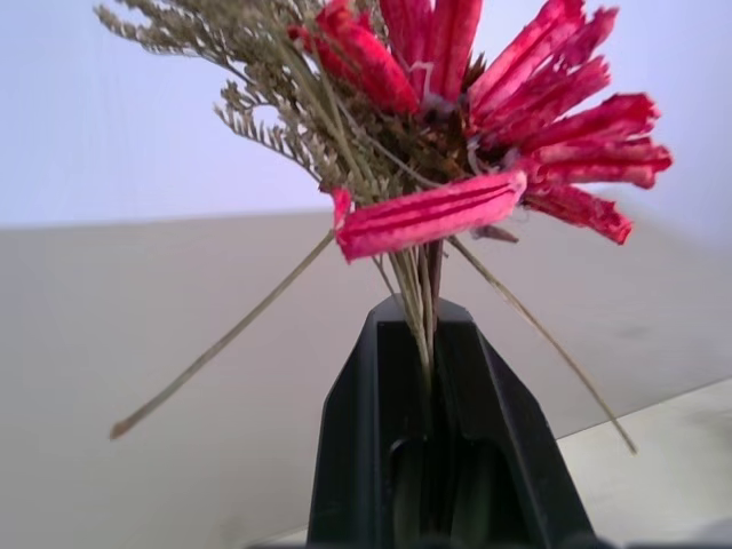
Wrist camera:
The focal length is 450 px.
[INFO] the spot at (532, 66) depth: 7.9 centimetres
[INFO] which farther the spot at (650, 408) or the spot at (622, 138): the spot at (650, 408)
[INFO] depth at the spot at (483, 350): 6.9 centimetres
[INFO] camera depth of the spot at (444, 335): 7.1 centimetres
